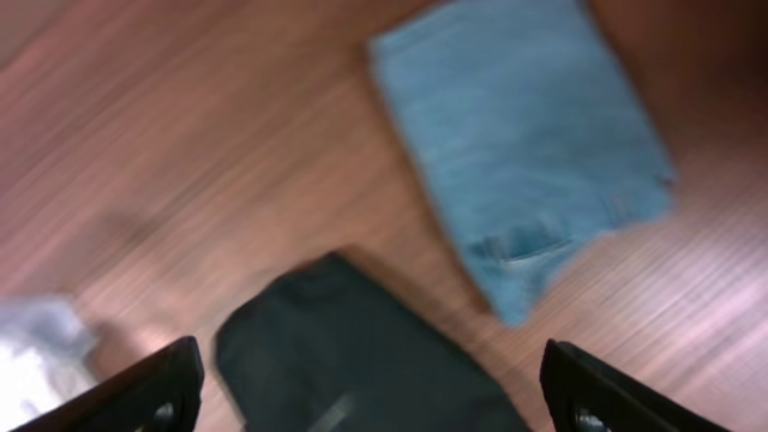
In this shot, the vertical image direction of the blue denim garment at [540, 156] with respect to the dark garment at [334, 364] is up.
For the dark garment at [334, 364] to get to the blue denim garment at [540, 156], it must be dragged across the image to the right.
